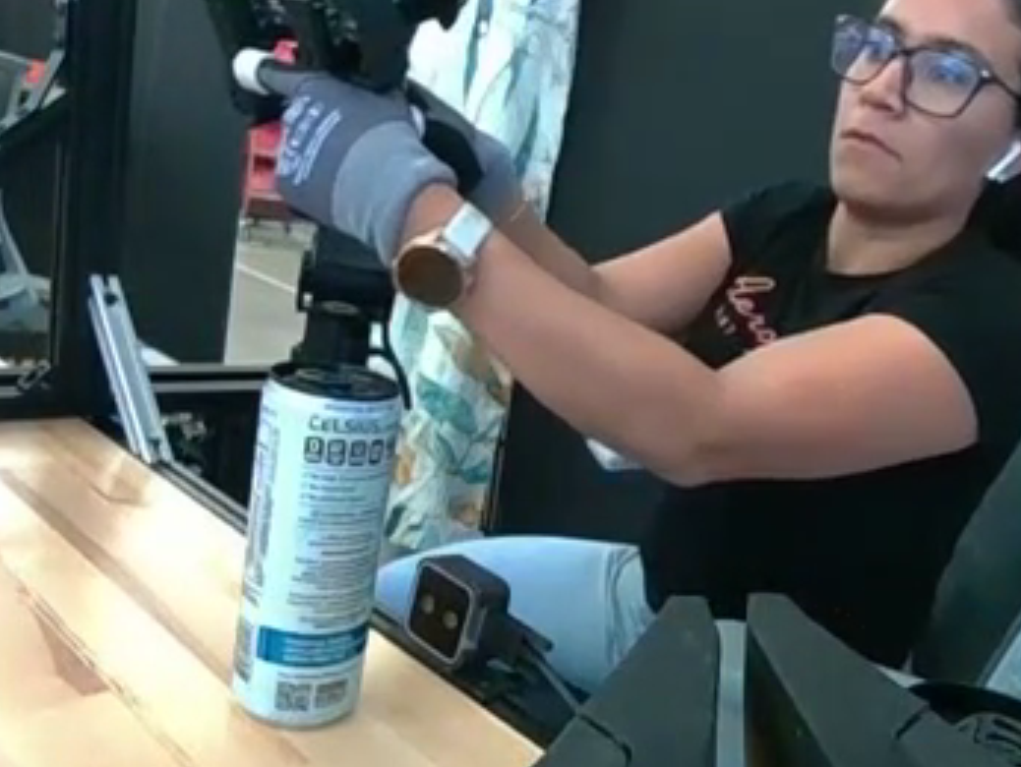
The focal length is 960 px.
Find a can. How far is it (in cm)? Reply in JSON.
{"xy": [329, 408], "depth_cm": 39.3}
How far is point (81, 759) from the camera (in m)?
0.382
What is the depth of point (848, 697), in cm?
7.8
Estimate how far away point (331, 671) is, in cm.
42.9
